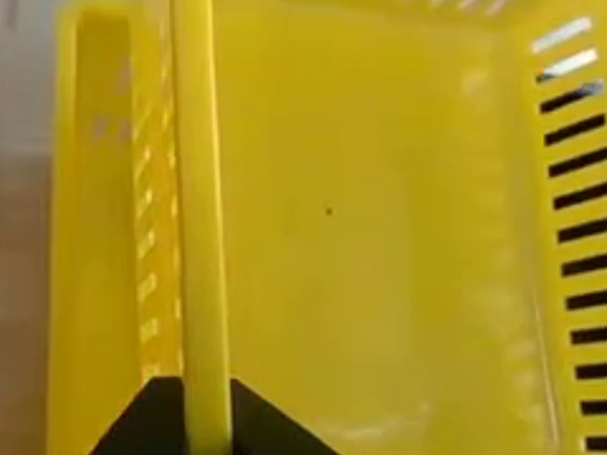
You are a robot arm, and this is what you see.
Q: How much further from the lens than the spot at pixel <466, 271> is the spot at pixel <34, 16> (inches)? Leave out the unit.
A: 2.4
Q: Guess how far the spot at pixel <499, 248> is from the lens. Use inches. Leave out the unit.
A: 9.0
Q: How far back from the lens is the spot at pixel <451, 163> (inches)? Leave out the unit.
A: 9.1
